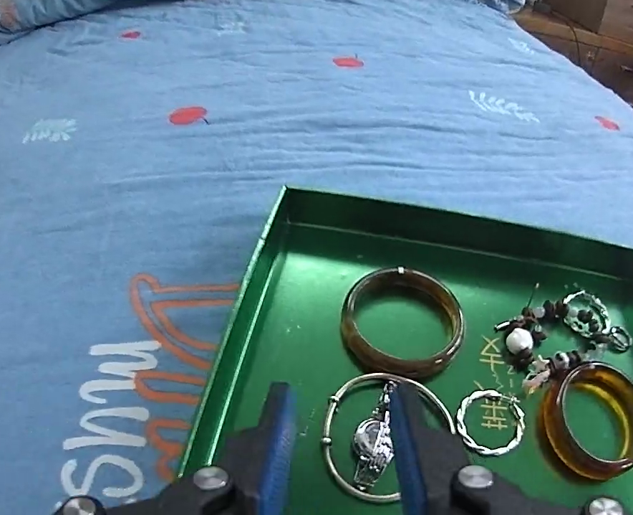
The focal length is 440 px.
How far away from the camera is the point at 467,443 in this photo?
0.205 metres

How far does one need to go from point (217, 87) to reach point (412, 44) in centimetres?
35.0

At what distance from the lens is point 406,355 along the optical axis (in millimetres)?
248

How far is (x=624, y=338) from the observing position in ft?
0.829

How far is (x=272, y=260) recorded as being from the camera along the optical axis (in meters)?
0.291

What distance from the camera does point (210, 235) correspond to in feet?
1.039

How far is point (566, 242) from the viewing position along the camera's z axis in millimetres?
285

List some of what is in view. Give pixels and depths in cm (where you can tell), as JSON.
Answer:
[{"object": "thin silver bangle", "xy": [335, 427]}, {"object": "silver watch", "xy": [374, 441], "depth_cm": 19.8}, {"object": "green tray", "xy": [235, 333], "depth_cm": 22.6}, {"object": "brown bangle", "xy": [401, 323]}, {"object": "twisted silver ring", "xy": [490, 423]}, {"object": "amber bangle", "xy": [594, 421]}]

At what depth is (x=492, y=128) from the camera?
464 mm

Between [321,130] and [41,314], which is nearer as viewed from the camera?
[41,314]

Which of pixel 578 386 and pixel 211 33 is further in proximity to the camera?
pixel 211 33

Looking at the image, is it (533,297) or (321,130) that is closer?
(533,297)

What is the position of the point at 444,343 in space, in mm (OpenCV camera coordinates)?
(77, 51, 253)

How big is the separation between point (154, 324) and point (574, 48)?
5.300 ft

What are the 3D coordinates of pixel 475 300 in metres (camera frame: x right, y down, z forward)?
(0.105, 0.028, 0.277)

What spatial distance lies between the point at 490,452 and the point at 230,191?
27.0 cm

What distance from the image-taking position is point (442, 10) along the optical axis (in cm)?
89.6

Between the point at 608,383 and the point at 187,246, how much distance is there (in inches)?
11.76
